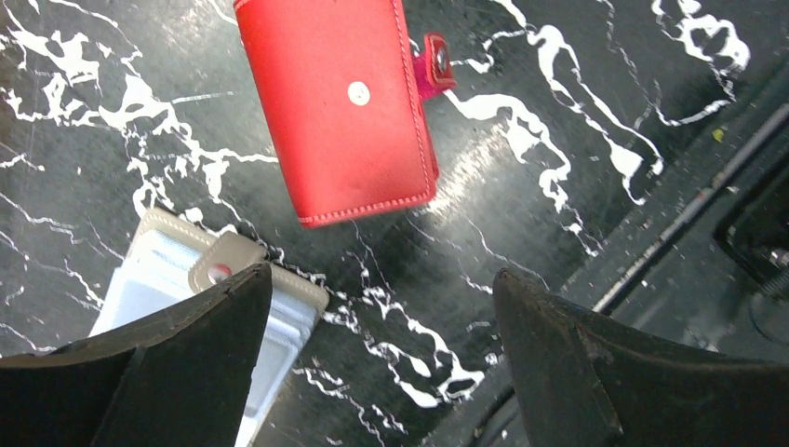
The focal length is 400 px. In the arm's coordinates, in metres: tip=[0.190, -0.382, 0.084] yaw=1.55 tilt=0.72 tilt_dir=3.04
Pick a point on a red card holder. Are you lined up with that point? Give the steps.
Red card holder: at (343, 83)
Going straight down, the gripper lands at: (373, 239)
Error right in the image: about -0.015 m
Error up in the image: about 0.075 m
Image right, in the arm's axes = (cos(yaw), sin(yaw)) = (cos(1.55), sin(1.55)) = (0.021, 1.000)
Image up, in the arm's axes = (-sin(yaw), cos(yaw)) = (-1.000, 0.021)
Move = error right * image right + error up * image up = -0.015 * (0.021, 1.000) + 0.075 * (-1.000, 0.021) = (-0.075, -0.013) m
New position = tip + move = (0.190, -0.382) + (-0.075, -0.013) = (0.115, -0.395) m
Distance to move = sqrt((-0.075)^2 + (-0.013)^2) = 0.076 m
Lined up (within 0.02 m)? 0.076 >= 0.02, so no
